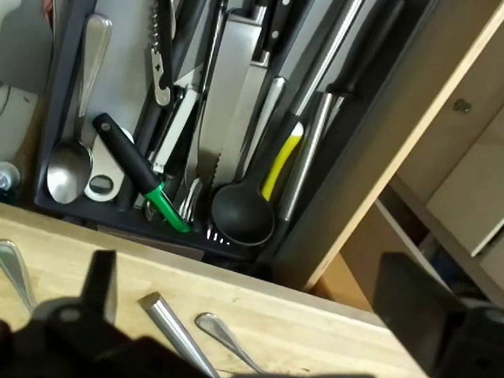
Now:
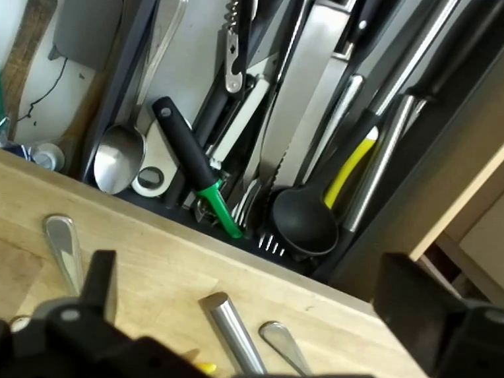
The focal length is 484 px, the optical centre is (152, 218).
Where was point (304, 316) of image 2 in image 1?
[232, 307]
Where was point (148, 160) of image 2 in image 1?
[96, 169]
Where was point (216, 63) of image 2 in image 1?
[147, 78]
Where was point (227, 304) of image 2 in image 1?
[159, 302]
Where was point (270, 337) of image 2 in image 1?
[204, 326]
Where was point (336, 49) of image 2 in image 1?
[254, 58]
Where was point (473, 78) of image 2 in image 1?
[383, 74]
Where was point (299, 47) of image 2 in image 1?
[219, 59]
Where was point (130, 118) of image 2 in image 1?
[75, 134]
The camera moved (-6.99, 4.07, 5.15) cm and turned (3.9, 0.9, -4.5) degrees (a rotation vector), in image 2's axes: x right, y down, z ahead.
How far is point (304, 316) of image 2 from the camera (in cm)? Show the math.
Match in image 1: (232, 307)
Lens distortion: small
Without the rotation = (232, 307) rotated by (-3.9, -0.9, 4.5) degrees = (217, 347)
Parallax in x = 217 − 304 = -87 px
Pixels from centre = 217 − 152 = 65 px
Depth = (focal length × move right − pixels from centre × move ahead) / parallax = (484 × (-6.99) − 65 × 5.15) / (-87) = (-3383.16 − 334.75) / (-87) = -3717.91 / (-87) = 42.7 cm
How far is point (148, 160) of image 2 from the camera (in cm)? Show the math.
Match in image 1: (96, 169)
Lens distortion: small
Without the rotation = (96, 169) rotated by (-3.9, -0.9, 4.5) degrees = (91, 197)
Parallax in x = 91 − 148 = -57 px
Pixels from centre = 91 − 152 = -61 px
Depth = (focal length × move right − pixels from centre × move ahead) / parallax = (484 × (-6.99) − (-61) × 5.15) / (-57) = (-3383.16 − (-314.15)) / (-57) = -3069.01 / (-57) = 53.8 cm
